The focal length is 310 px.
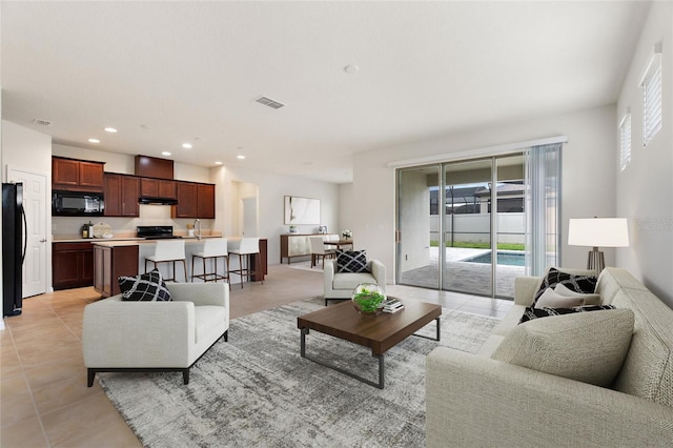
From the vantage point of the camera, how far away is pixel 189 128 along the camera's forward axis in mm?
4867

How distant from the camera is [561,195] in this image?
424 centimetres

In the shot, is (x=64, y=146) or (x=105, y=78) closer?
(x=105, y=78)

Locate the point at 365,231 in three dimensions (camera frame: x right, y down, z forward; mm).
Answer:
(604, 165, 6379)

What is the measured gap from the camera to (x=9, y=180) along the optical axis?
4551 millimetres

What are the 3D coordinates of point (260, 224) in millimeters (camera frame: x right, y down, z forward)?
(-2152, 15, 8617)

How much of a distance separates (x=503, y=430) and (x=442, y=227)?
15.0ft

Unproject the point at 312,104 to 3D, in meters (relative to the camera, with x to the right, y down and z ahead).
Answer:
(-0.30, -1.52, 3.88)

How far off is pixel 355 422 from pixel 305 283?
4362mm

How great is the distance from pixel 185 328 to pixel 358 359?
140 cm

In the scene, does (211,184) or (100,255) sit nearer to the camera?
(100,255)

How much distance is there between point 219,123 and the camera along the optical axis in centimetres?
462

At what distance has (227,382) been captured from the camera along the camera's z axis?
2.25m

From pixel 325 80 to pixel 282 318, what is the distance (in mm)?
2792

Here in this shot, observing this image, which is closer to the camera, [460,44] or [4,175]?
[460,44]

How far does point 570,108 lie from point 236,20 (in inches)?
168

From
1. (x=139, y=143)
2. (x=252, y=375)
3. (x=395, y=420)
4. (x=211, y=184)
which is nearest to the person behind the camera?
(x=395, y=420)

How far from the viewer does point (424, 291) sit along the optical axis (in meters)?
5.28

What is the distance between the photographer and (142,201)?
6695mm

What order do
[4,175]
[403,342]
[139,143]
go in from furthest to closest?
1. [139,143]
2. [4,175]
3. [403,342]

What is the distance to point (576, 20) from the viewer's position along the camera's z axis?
230 cm

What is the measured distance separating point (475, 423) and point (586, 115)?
15.1 ft

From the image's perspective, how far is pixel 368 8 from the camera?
7.07 feet
